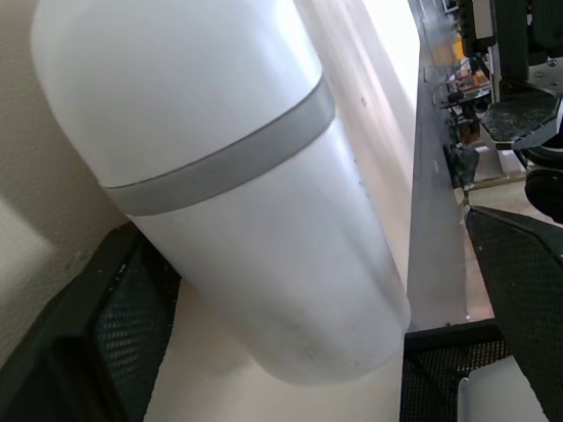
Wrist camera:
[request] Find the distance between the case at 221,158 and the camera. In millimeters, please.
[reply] 65 mm.
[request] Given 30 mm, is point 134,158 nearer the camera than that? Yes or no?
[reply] No.
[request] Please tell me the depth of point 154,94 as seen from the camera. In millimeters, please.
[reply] 61 mm.
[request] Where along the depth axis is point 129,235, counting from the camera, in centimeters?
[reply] 7.5 cm.
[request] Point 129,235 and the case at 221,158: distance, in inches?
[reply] 1.0 in.
